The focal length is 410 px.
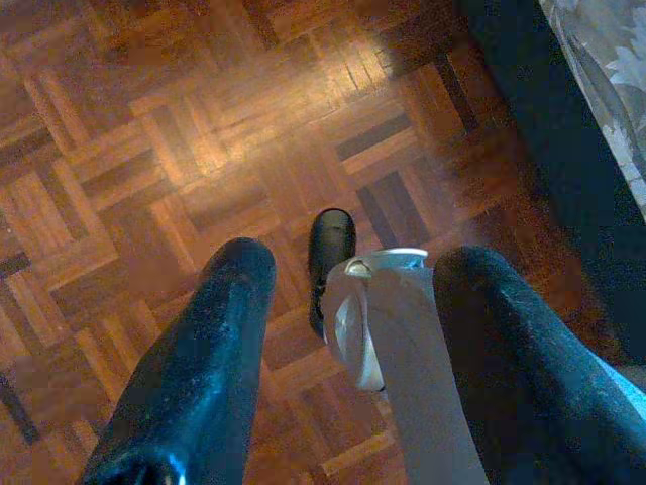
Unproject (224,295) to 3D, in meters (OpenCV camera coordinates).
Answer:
(-0.018, 0.009, 0.071)

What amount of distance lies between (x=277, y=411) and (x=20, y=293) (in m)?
0.454

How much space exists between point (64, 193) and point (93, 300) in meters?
0.175

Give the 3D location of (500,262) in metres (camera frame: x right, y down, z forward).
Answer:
(0.037, 0.004, 0.086)

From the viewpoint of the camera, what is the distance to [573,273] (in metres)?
0.672

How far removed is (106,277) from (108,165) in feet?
0.581

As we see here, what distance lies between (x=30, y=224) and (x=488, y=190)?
28.79 inches

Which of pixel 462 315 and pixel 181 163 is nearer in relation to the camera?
pixel 462 315

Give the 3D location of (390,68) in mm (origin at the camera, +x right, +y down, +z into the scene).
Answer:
(100, -277, 639)

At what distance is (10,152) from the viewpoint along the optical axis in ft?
2.060

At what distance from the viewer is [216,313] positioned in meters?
0.067

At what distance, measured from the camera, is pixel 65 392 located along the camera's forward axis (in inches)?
25.73

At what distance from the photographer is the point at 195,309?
68 millimetres

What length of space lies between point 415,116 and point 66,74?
0.547 m

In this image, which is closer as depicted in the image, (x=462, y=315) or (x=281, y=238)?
(x=462, y=315)

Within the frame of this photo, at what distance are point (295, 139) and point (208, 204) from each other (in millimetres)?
170

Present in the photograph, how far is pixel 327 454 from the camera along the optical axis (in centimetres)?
68.6

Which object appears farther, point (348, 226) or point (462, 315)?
point (348, 226)

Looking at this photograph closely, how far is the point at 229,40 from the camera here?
62.4 centimetres

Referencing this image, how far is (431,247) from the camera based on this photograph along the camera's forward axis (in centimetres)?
66.5

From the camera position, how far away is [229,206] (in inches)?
25.34
